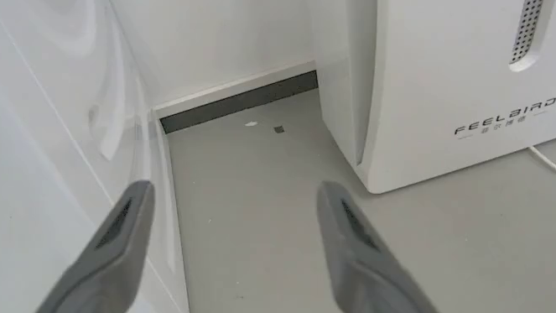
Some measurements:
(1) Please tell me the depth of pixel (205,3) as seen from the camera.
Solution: approx. 72.8 centimetres
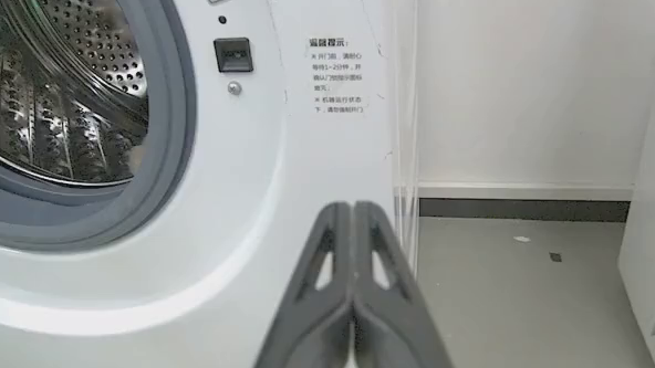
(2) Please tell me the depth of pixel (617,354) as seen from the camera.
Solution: approx. 69.3 centimetres
